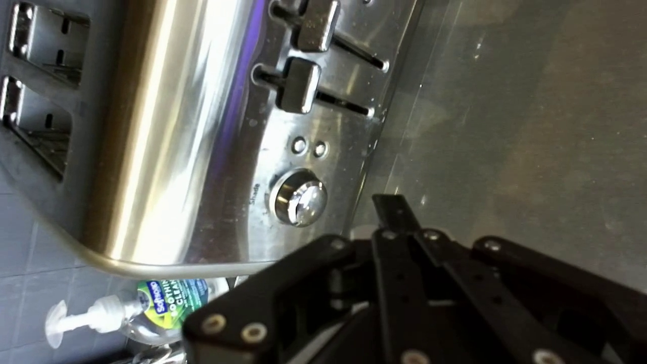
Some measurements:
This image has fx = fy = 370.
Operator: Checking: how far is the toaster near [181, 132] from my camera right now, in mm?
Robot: That's 187 mm.
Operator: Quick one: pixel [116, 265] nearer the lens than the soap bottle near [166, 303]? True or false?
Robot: True
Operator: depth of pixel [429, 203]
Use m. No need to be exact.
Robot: Estimated at 0.29 m.
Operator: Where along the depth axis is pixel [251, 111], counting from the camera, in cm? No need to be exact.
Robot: Somewhere near 20 cm.
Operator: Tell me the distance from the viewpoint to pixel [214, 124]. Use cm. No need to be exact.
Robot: Estimated at 19 cm.
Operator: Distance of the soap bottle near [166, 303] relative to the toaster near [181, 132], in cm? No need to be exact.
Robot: Estimated: 25 cm.
